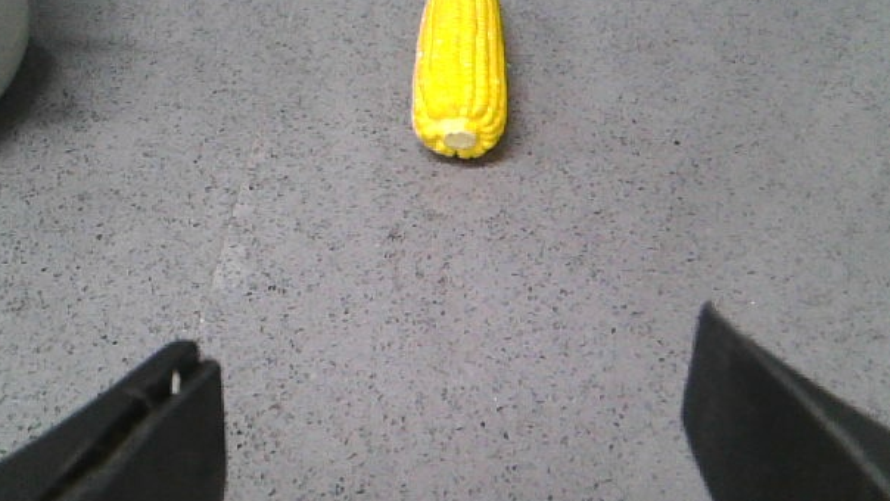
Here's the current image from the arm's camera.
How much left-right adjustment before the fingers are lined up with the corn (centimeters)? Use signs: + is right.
+0.7
